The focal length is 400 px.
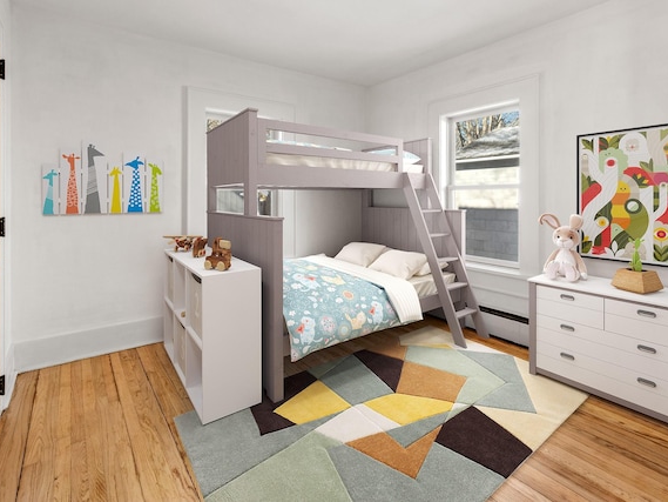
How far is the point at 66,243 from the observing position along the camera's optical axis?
3.06 meters

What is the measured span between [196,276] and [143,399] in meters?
0.85

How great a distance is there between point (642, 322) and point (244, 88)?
3.59 meters

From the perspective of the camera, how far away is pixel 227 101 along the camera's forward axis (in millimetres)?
3680

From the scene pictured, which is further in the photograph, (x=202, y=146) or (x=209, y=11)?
(x=202, y=146)

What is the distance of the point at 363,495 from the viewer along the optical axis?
5.40ft

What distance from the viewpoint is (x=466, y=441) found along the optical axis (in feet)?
6.58

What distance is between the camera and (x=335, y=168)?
2.99 m

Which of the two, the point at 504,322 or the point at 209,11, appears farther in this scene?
the point at 504,322

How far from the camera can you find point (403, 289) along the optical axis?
3069mm

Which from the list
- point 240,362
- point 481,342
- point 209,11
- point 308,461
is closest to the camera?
point 308,461

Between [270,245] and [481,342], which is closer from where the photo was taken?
[270,245]

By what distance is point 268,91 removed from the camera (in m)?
3.94

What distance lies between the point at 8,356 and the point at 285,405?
196 cm

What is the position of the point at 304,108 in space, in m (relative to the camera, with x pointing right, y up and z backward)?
(-0.31, 1.51, -4.23)

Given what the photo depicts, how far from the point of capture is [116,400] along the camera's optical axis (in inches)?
96.7

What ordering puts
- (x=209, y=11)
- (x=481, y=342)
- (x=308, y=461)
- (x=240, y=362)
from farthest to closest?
(x=481, y=342) → (x=209, y=11) → (x=240, y=362) → (x=308, y=461)

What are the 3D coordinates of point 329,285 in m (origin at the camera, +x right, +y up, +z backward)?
(-0.03, -0.25, -2.87)

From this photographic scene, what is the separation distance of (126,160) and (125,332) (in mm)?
1407

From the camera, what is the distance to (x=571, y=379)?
8.33 feet

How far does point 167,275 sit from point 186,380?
104 centimetres

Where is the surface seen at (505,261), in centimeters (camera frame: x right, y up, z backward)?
(156, -10, -361)

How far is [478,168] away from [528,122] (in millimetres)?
642
